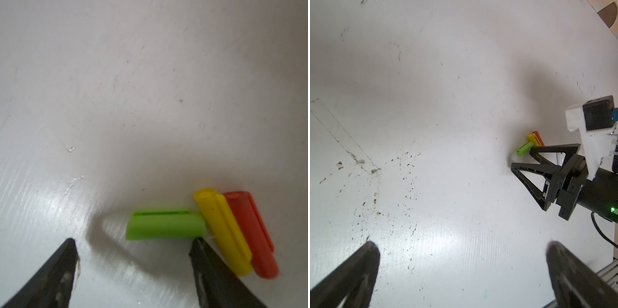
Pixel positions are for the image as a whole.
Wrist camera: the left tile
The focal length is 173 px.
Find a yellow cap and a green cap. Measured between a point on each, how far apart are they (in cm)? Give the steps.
Yellow cap: pixel (224, 231), depth ≈ 8.7 cm
Green cap: pixel (165, 224), depth ≈ 9.1 cm
Gap across the image ≈ 2.9 cm
Depth gap = 9.1 − 8.7 = 0.4 cm
Total distance = √(gap across the image² + depth gap²) = √(2.9² + 0.4²) = 2.9 cm
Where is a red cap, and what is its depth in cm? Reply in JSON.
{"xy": [252, 234], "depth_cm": 8.5}
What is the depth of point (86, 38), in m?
0.10
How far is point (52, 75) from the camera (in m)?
0.10
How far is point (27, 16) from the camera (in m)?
0.10
